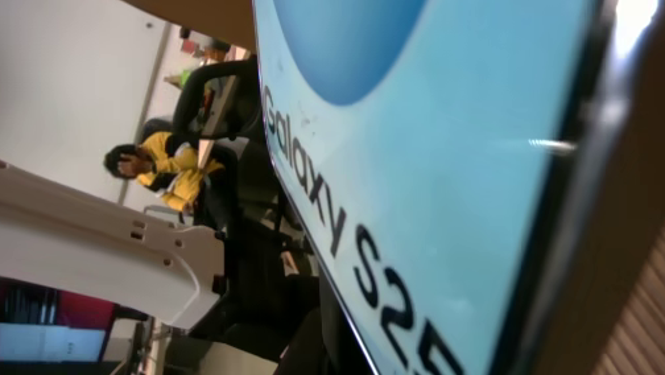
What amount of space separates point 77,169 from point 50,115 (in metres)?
0.317

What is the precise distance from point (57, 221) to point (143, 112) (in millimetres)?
2132

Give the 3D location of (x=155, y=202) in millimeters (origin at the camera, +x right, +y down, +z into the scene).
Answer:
(-1000, 84, 2462)

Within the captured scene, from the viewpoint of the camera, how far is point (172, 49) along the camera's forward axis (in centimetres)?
204.2

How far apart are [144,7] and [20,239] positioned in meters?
0.537

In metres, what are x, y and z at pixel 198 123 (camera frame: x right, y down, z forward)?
(-0.607, -0.293, 1.961)

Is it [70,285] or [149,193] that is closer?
[70,285]

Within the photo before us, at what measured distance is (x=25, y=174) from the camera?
273 millimetres

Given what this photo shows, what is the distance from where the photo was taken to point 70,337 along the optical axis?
1413 mm

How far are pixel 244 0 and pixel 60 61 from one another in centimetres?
171.8

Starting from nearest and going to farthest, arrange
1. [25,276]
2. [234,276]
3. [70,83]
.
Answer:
[25,276]
[234,276]
[70,83]

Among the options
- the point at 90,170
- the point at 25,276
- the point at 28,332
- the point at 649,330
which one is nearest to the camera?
the point at 649,330

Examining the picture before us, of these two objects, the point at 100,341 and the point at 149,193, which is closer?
the point at 100,341

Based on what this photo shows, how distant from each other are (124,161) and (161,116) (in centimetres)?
29.3

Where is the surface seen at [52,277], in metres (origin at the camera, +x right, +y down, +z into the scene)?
(-0.173, 0.056, 0.272)

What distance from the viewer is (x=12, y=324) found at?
132.6cm

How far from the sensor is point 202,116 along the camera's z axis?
1.932 meters

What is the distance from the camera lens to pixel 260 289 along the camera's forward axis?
35.5cm

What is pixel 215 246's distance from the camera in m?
0.342

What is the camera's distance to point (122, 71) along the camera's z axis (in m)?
2.063

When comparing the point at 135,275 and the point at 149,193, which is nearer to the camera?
the point at 135,275

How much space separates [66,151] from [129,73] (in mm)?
543

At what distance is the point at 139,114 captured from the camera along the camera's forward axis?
220.4 centimetres
